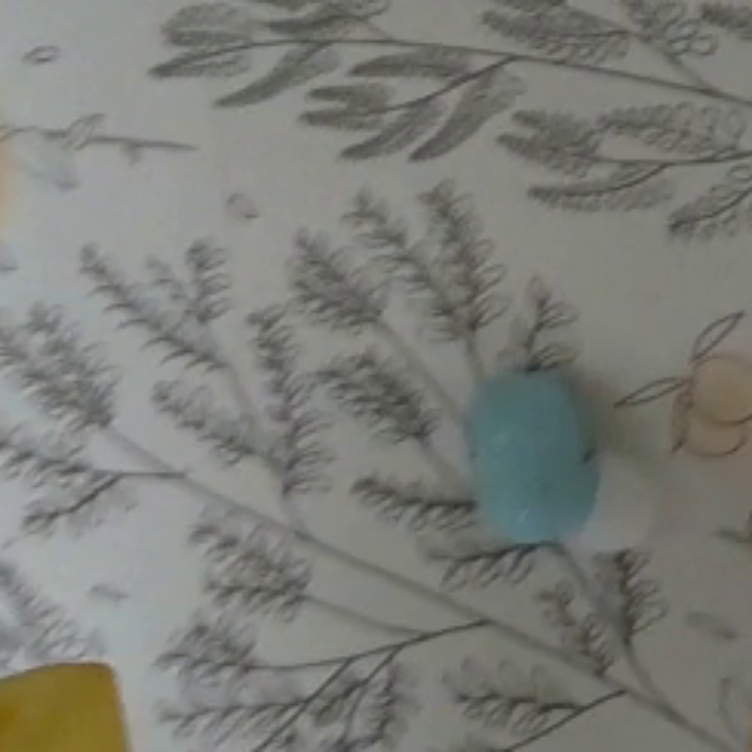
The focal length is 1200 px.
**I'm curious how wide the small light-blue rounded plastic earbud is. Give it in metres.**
0.015 meters

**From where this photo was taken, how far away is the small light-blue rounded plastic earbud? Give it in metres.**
0.147 meters

